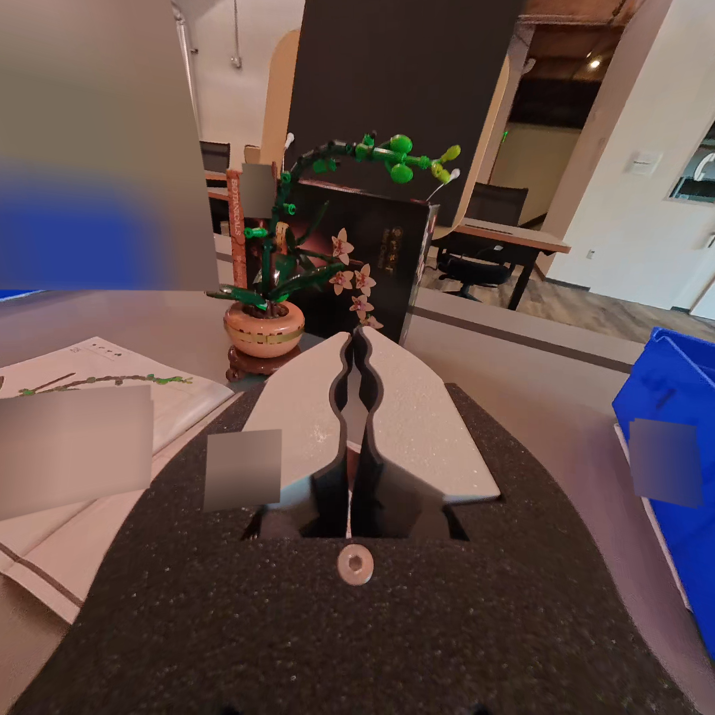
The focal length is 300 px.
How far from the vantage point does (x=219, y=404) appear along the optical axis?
28.7 cm

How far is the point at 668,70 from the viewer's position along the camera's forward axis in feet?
9.868

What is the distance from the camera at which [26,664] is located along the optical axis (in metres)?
0.132

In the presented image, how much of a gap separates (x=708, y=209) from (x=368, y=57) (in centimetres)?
496.6

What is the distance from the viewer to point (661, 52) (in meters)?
2.978

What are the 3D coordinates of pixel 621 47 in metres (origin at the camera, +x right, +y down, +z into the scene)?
(3.553, -4.174, 4.034)

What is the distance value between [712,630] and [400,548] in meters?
0.253

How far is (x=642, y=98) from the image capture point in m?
3.146

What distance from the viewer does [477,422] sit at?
0.081 metres

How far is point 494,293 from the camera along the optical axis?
3398 mm

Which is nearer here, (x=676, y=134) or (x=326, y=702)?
(x=326, y=702)

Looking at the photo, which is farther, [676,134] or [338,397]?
[676,134]

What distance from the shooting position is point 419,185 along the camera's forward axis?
41.2 cm

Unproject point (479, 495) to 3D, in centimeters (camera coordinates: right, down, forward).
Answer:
(2.6, 2.9, 6.4)

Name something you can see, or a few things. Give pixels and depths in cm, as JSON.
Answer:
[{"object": "tan pot", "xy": [265, 327], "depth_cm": 28.7}, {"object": "dark Lego box", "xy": [367, 255], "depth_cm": 35.4}, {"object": "open instruction booklet", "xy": [116, 371], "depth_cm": 30.6}]

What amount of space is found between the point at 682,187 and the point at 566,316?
209.5 cm

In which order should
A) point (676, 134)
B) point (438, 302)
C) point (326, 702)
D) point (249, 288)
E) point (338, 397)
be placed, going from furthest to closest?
point (676, 134) > point (438, 302) > point (249, 288) > point (338, 397) > point (326, 702)

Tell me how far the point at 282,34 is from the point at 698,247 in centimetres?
584.2
